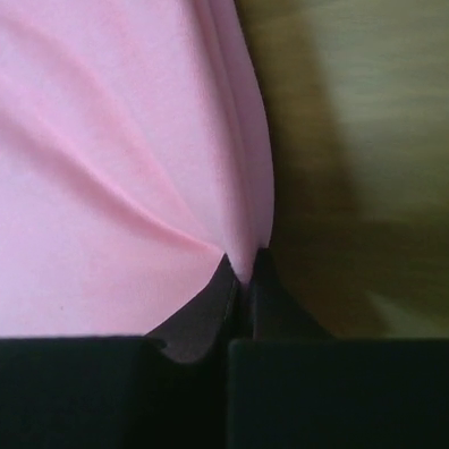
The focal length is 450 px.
The horizontal offset in the image from the tool tip to the pink cloth at <86, 162> is 71 millimeters left.
The distance from the camera to the pink cloth at <86, 162> comes out to 190 millimeters.
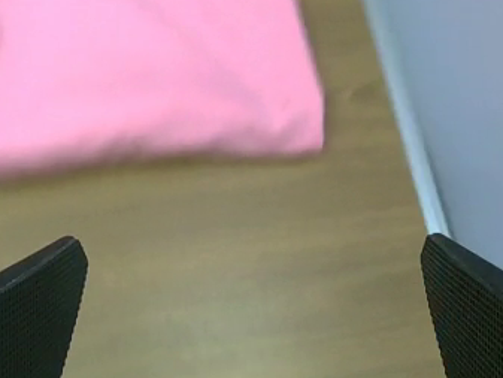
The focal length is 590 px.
The horizontal offset in the image from the tool tip to the pink cloth at <127, 33> is 91 millimeters left.
The distance from the camera to the pink cloth at <127, 33> comes out to 401 millimeters.
